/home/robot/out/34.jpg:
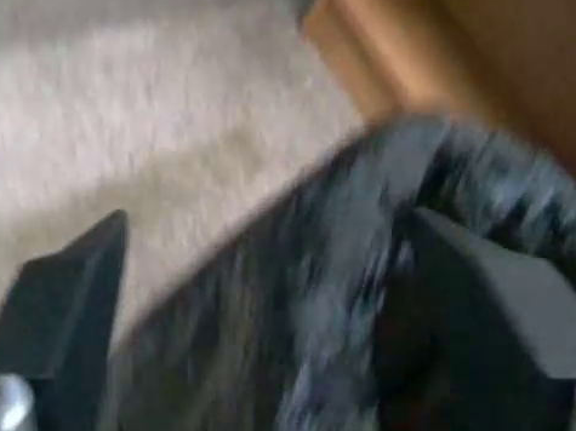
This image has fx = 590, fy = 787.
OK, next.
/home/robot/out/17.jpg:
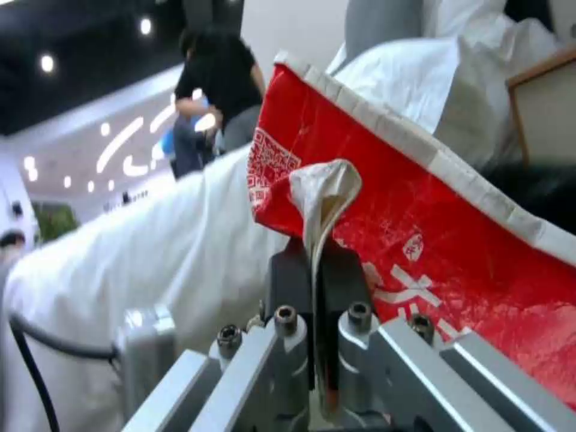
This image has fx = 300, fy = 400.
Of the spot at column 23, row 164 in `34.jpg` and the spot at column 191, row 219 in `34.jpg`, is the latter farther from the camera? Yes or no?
yes
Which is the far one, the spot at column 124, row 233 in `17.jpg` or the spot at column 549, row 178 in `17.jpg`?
Comparing how far the spot at column 124, row 233 in `17.jpg` and the spot at column 549, row 178 in `17.jpg` are from the camera, the farther is the spot at column 549, row 178 in `17.jpg`.
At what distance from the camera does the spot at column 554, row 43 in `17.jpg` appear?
The spot at column 554, row 43 in `17.jpg` sits 783 millimeters from the camera.
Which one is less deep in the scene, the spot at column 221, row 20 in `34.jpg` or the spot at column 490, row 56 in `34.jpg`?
The spot at column 221, row 20 in `34.jpg` and the spot at column 490, row 56 in `34.jpg` differ in depth, and the closer of them is the spot at column 221, row 20 in `34.jpg`.
